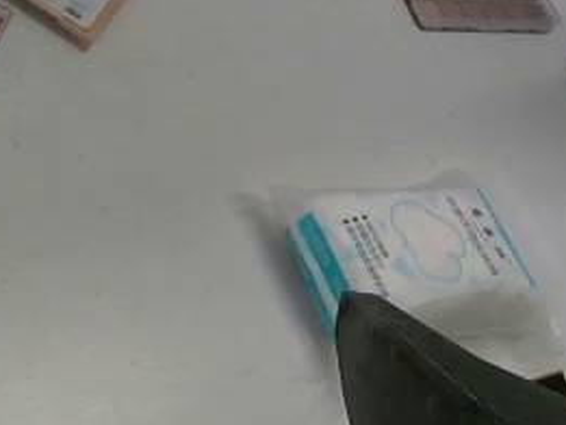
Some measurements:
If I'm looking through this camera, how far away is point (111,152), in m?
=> about 0.420 meters
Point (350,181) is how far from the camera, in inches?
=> about 19.5 inches
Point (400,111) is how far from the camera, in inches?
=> about 21.4 inches
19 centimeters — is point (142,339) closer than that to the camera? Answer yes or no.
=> no
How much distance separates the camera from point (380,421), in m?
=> about 0.129 meters
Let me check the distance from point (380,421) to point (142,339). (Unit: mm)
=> about 266 millimeters
